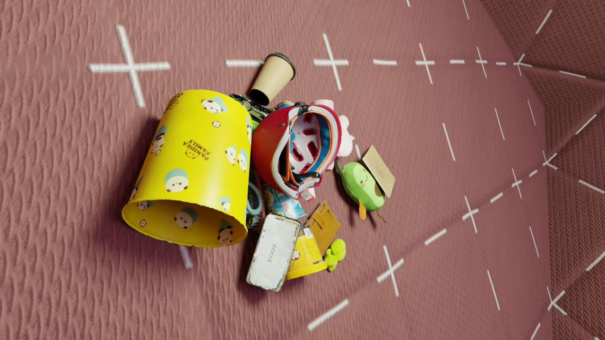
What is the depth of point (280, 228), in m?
1.104
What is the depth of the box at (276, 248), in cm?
100.0
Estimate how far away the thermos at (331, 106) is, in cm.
123.4
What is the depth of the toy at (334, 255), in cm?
122.6
